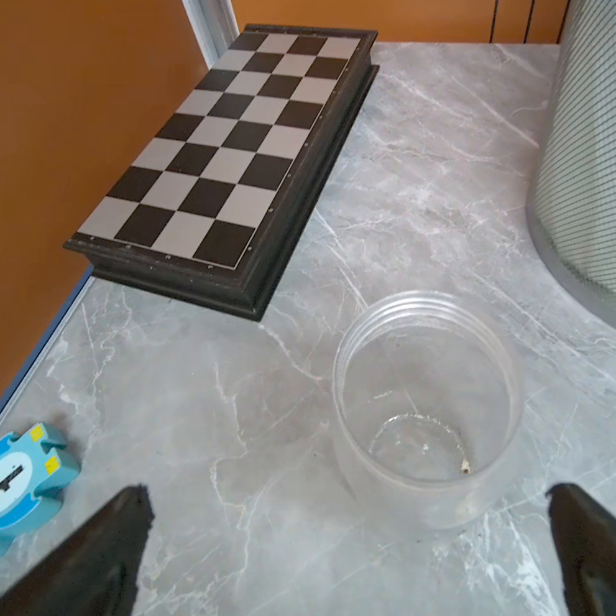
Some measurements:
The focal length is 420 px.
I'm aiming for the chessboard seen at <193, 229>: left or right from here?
Left
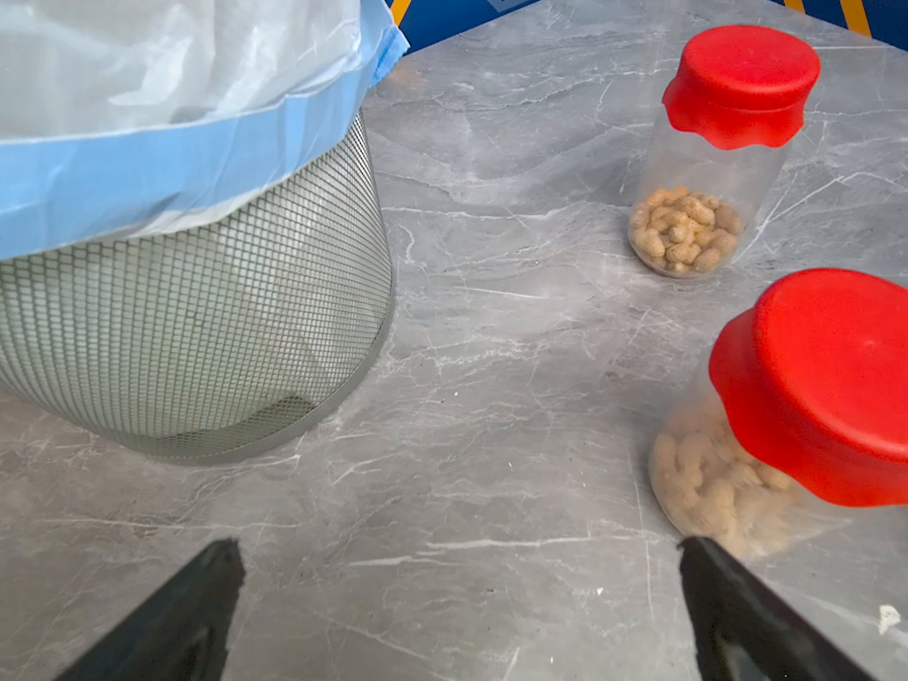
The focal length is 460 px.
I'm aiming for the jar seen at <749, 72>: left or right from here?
Right
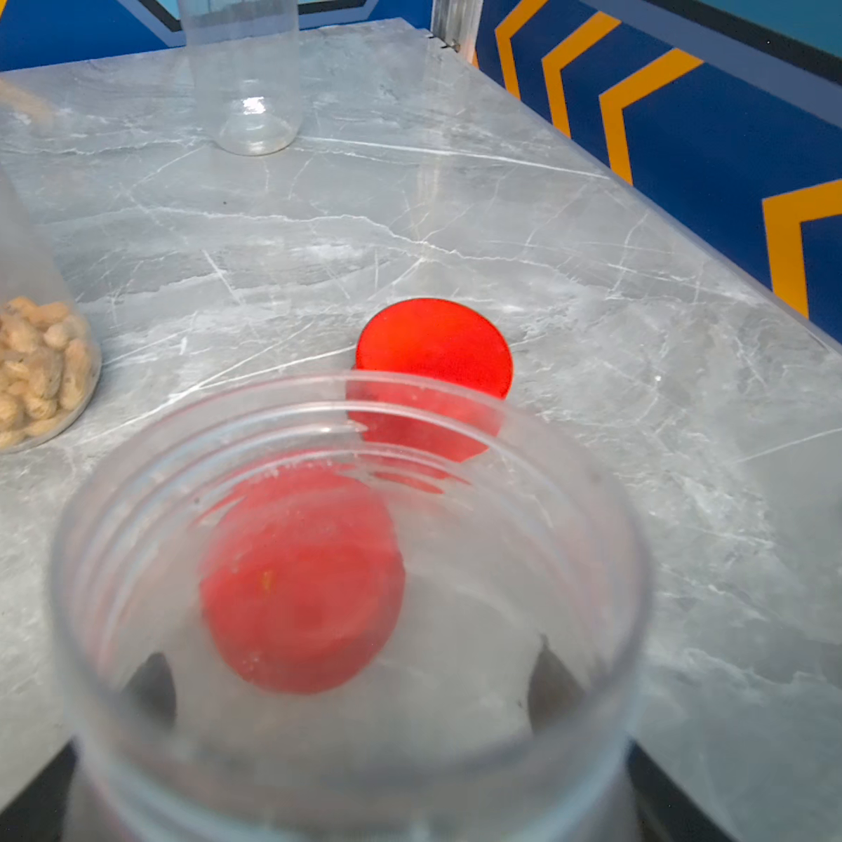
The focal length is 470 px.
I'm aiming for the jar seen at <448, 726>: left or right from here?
Right
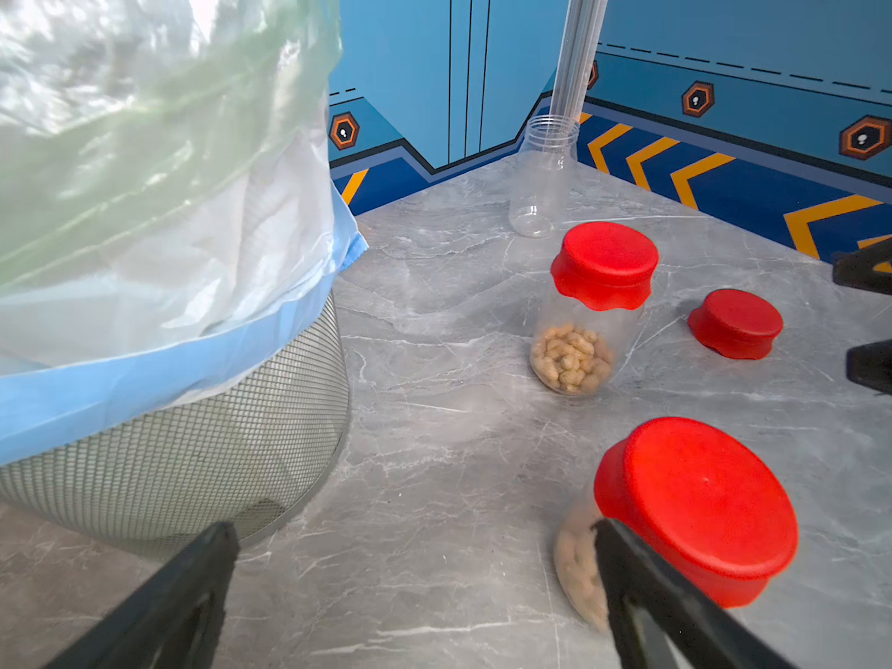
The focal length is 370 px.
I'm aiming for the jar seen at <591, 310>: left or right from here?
Right
